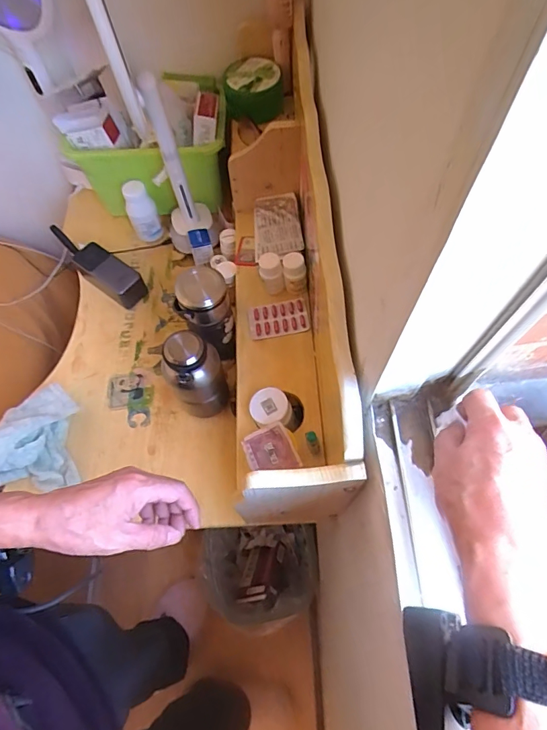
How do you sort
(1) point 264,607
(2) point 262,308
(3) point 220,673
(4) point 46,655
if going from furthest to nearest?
(3) point 220,673 > (1) point 264,607 > (2) point 262,308 > (4) point 46,655

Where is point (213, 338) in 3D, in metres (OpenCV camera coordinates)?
(-0.088, -0.039, 0.621)

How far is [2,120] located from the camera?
0.819 m

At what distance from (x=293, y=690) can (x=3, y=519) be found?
96.2 centimetres

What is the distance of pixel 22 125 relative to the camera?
31.98 inches

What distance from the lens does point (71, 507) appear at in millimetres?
352

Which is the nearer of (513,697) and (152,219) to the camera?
(513,697)

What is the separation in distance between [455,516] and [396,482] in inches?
3.17

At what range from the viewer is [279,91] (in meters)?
0.678

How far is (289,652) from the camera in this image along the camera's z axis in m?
1.037

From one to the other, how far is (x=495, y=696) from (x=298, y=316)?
1.528 feet

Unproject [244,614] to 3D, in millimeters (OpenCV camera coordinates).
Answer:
(-61, 531, 902)

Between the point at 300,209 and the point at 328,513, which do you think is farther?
the point at 300,209

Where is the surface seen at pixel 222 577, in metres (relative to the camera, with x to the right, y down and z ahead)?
(-0.121, 0.498, 0.997)

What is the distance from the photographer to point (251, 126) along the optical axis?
0.695 meters

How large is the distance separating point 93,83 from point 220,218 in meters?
0.288

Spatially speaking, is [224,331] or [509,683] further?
[224,331]

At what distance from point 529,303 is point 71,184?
94.7cm

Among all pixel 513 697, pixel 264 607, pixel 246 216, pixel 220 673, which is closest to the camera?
pixel 513 697

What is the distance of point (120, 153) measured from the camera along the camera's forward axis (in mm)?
682

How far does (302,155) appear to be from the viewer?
0.601 meters

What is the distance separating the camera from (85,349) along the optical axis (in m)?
0.717

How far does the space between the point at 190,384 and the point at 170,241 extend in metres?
0.369
